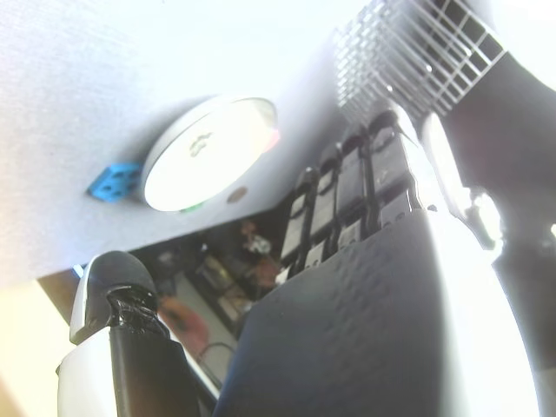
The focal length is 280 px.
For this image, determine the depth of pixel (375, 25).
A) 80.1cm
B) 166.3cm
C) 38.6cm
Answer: C) 38.6cm
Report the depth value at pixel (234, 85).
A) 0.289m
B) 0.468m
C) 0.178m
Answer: A) 0.289m
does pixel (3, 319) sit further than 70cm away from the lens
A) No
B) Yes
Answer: A) No
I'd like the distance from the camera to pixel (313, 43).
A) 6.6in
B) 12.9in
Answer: B) 12.9in
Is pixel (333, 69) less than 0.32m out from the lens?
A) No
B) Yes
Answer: A) No
